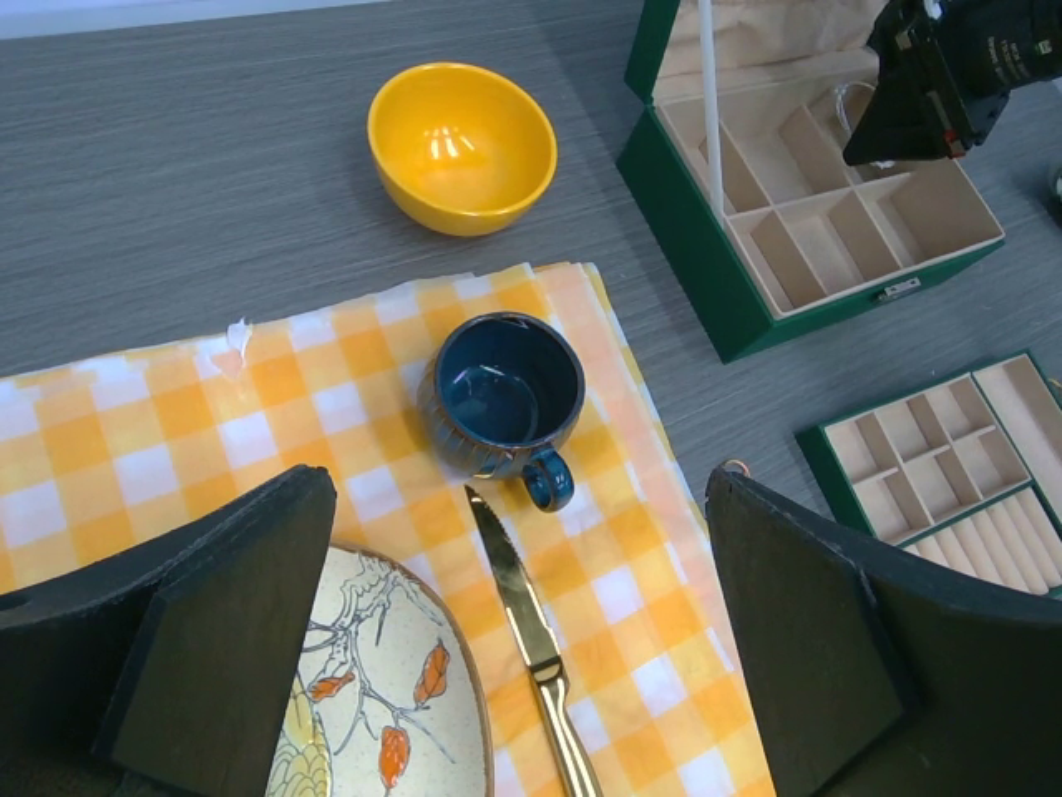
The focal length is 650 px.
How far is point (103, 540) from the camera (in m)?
0.308
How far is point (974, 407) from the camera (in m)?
0.464
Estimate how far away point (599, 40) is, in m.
0.520
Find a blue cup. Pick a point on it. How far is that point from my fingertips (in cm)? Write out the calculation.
Where the fingertips would meet: at (517, 482), depth ~ 14.9 cm
Blue cup: at (500, 397), depth ~ 38.3 cm
Ahead = object depth - fingertip depth = 38.3 - 14.9 = 23.4 cm
Right of the fingertips ~ -1.6 cm
Down from the fingertips ~ -2.1 cm
Distance = sqrt(ahead**2 + right**2 + down**2) = sqrt(23.4**2 + (-1.6)**2 + (-2.1)**2) = 23.5 cm
